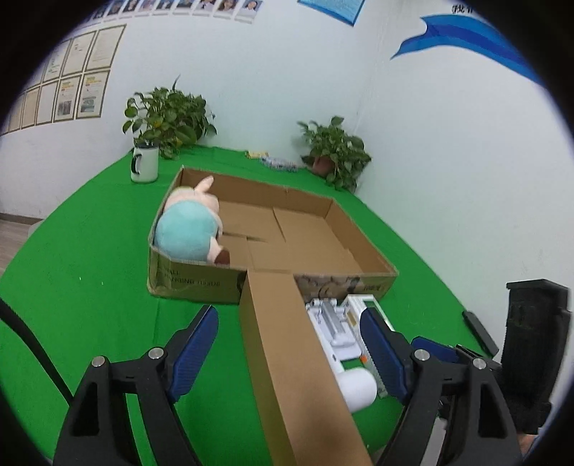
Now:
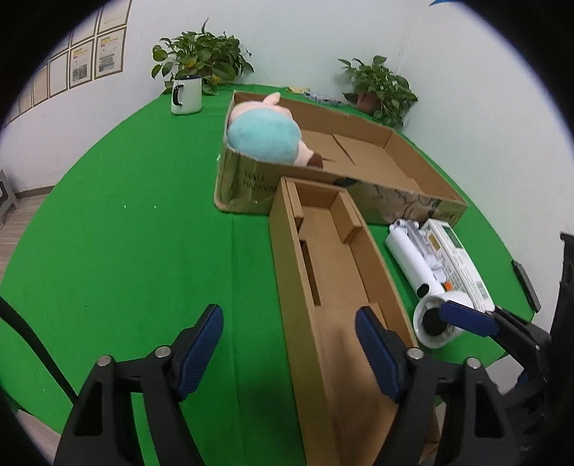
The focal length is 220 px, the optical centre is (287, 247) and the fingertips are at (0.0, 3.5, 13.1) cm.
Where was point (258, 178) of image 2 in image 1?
[174, 273]
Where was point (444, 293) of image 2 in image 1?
[342, 372]
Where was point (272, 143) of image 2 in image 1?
[186, 241]
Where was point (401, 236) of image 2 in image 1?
[312, 318]
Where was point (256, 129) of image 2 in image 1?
[175, 227]
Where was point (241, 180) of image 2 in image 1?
[162, 272]
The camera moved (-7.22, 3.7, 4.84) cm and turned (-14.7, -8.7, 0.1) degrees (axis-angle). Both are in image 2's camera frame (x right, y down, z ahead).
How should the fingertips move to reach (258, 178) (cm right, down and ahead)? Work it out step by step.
Match in image 1: (174, 273)
Lens distortion: too large to triangulate
Depth ≈ 21.9 cm
Right of the camera ≈ -3.0 cm
Down from the camera ≈ -7.2 cm
From the fingertips = (right, down, depth) − fingertips = (-3.0, -7.2, 21.9) − (0.0, 3.5, 13.1) = (-3.0, -10.7, 8.8) cm
Would the fingertips close on that exact spot? no
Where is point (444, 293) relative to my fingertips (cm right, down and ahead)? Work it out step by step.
Match in image 1: (342, 372)
Lens distortion: too large to triangulate
Depth ≈ 19.4 cm
Right of the camera ≈ 17.2 cm
Down from the camera ≈ 5.0 cm
From the fingertips = (right, down, depth) − fingertips = (17.2, 5.0, 19.4) − (0.0, 3.5, 13.1) = (17.2, 1.5, 6.3) cm
Would the fingertips close on that exact spot? no
